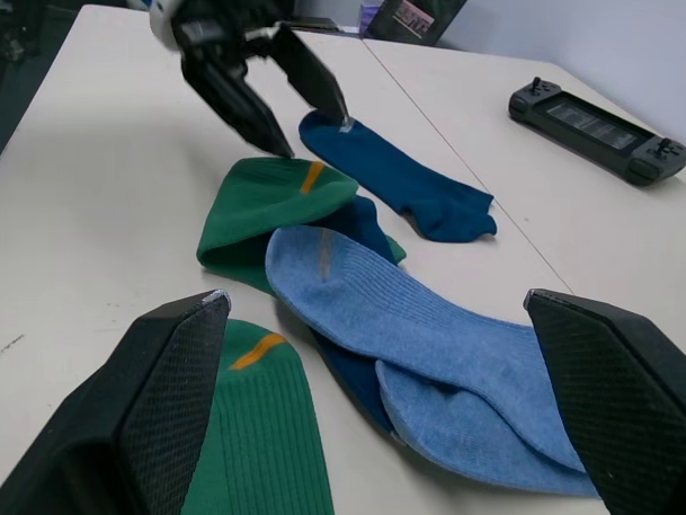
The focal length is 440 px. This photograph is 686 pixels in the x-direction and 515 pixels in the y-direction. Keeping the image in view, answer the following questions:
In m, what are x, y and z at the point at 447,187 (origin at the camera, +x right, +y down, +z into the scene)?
(0.095, -0.063, 0.400)

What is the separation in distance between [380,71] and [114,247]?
467 mm

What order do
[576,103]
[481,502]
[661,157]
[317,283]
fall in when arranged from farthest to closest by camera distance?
[576,103], [661,157], [317,283], [481,502]

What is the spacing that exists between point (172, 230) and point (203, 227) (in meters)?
0.020

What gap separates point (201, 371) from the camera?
84 millimetres

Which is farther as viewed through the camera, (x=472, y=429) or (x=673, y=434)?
(x=472, y=429)

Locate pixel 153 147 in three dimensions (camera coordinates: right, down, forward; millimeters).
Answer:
(-156, -91, 361)

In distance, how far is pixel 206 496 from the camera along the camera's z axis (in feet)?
0.571

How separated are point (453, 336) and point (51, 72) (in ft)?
1.459

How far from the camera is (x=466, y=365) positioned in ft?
0.773

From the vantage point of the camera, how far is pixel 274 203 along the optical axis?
28.4cm

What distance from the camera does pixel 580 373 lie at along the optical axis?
0.081 metres

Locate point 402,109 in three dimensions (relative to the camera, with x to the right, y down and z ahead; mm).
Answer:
(71, -178, 530)

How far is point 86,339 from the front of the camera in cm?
22.1

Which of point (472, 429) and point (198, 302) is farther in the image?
point (472, 429)

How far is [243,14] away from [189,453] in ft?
0.839

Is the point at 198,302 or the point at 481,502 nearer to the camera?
the point at 198,302

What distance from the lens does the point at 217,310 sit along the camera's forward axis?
3.84 inches

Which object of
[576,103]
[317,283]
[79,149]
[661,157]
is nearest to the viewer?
[317,283]

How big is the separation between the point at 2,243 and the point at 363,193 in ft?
0.831

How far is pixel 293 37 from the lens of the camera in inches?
11.48

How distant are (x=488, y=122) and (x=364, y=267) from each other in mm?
378

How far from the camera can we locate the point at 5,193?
0.289 meters
